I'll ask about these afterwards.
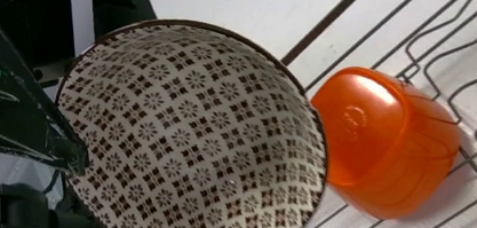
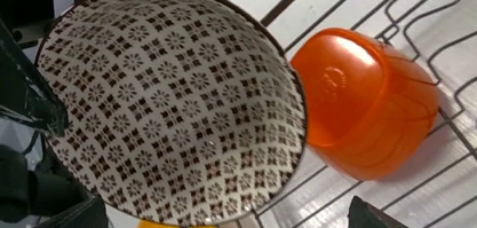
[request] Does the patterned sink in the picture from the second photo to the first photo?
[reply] Yes
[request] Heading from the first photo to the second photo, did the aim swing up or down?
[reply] Down
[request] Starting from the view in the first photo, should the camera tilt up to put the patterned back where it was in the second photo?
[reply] No
